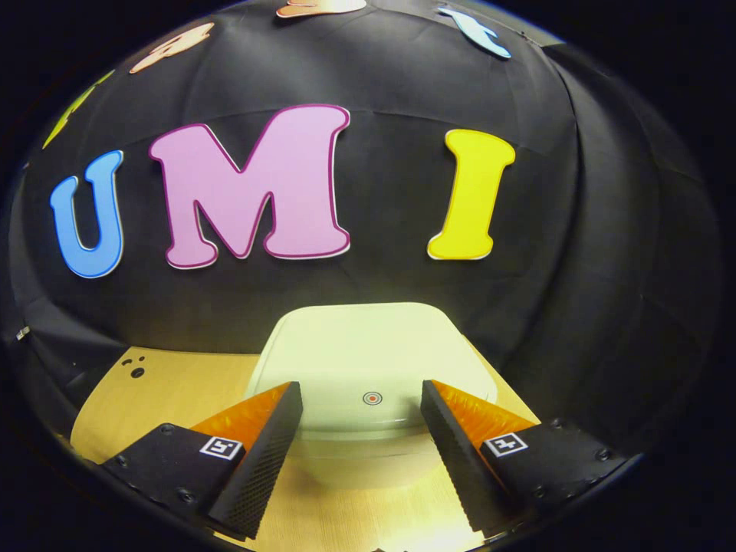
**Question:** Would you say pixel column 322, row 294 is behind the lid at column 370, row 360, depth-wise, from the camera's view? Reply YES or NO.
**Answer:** YES.

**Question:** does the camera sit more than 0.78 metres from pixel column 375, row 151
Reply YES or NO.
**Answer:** NO.

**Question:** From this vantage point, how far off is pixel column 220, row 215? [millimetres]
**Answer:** 355

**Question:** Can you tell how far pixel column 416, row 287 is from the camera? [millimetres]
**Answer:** 517

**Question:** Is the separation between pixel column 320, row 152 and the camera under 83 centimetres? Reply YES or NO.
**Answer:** YES.

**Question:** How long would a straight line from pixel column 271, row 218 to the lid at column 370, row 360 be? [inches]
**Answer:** 12.1

